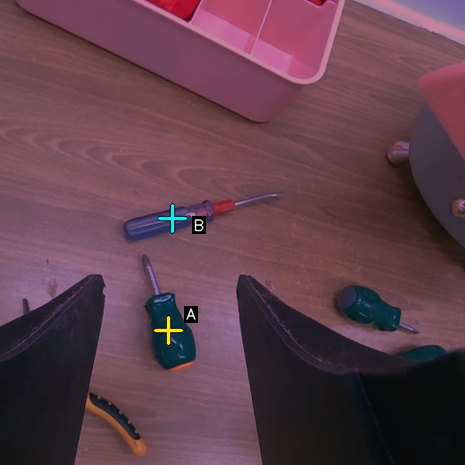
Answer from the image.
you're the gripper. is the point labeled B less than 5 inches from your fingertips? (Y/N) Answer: N.
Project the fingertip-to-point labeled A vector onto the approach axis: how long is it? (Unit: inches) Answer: 2.0 inches.
